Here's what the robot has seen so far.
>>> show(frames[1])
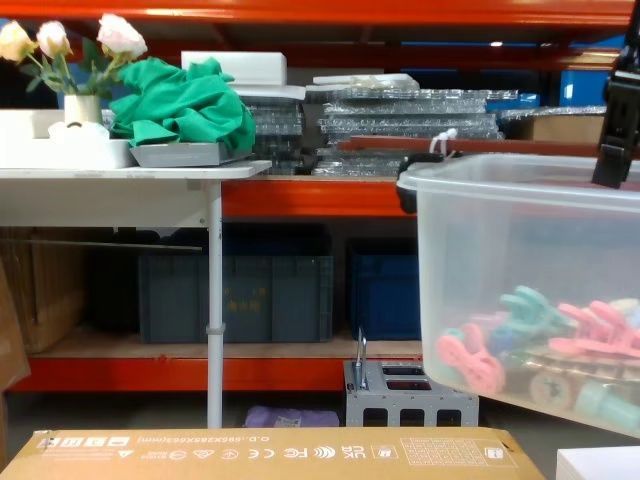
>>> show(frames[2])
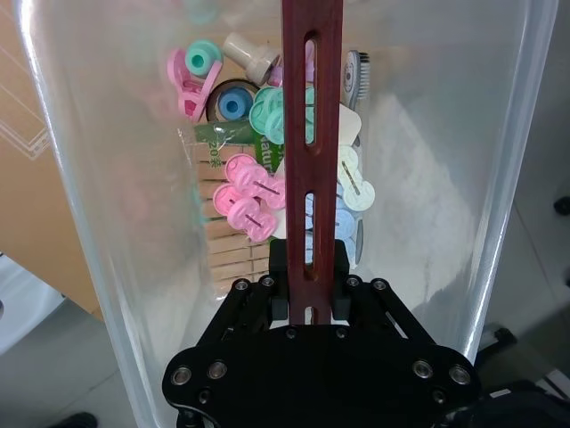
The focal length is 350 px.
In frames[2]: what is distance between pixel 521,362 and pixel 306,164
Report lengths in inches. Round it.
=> About 67 inches
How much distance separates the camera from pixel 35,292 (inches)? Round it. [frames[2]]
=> About 30 inches
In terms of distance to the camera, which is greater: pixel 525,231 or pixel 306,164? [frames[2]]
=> Pixel 525,231
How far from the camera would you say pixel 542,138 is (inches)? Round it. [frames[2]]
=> About 43 inches
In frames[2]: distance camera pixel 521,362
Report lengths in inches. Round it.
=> About 55 inches
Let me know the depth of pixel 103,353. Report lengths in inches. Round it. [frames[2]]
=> About 45 inches
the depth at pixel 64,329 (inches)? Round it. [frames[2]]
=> About 43 inches
